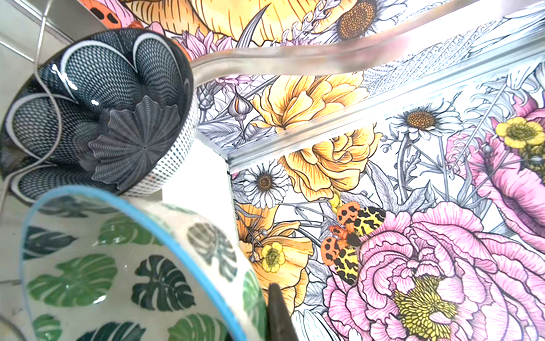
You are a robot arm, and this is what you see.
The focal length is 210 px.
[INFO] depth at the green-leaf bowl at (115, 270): 10.5 cm
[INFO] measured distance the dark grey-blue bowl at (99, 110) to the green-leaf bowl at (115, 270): 11.1 cm
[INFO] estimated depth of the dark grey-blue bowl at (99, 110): 14.8 cm
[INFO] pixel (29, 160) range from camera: 11.3 cm
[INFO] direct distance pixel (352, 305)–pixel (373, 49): 42.1 cm
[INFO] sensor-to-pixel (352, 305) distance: 40.2 cm
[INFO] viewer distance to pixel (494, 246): 37.3 cm
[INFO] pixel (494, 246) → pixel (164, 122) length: 53.4 cm
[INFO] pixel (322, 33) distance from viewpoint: 30.5 cm
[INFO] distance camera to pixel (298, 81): 37.5 cm
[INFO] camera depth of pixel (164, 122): 15.1 cm
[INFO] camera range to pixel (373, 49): 14.2 cm
